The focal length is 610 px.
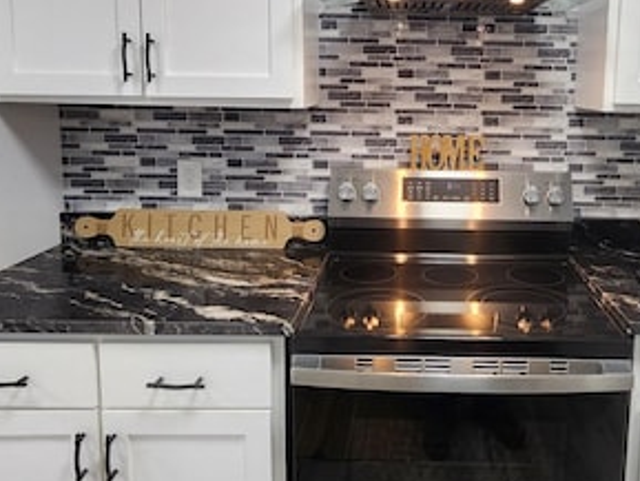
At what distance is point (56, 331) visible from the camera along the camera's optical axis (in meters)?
1.49

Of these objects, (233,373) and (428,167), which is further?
(428,167)

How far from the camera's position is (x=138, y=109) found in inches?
78.3

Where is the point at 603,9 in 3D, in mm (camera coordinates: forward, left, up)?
(1481, -765, 620)

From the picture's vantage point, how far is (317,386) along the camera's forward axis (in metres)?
1.38

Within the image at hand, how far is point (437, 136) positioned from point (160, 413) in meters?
1.07

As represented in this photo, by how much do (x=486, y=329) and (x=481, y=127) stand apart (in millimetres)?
769

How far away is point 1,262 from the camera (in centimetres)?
183

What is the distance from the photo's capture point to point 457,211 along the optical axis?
5.96 feet

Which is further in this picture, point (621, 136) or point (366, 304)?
point (621, 136)

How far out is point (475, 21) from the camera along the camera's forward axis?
178 cm

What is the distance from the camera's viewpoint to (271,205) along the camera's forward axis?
6.62ft

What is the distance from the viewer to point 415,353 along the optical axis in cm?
133

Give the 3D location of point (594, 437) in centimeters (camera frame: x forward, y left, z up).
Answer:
(136, -62, -44)

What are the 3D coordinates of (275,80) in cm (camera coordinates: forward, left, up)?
(163, 11, 44)

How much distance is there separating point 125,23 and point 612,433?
1556 millimetres

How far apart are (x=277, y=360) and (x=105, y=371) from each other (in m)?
0.39

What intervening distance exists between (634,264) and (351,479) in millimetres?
1005

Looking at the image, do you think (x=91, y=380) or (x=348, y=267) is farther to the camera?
(x=348, y=267)

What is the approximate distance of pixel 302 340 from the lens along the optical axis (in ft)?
4.52

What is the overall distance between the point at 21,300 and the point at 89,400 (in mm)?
298
